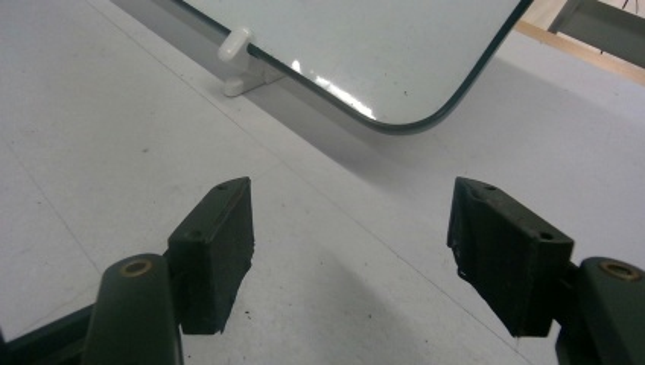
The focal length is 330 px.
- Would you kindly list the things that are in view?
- I can see two dark gripper fingers, a glossy panel with a rounded corner, a small white clip, and a pale surface with thin lines on it.
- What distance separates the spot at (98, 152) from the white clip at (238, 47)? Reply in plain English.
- 89 millimetres or so.
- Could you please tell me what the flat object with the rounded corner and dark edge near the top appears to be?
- It appears to be a pane of glass or a similar glossy panel.
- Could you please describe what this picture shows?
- The picture shows a gripper's two dark fingers over a pale, lightly marked surface, with a glossy, round-cornered panel held by a white clip near the top.
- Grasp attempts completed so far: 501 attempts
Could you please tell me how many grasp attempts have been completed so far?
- So far, 501 grasp attempts have been completed.
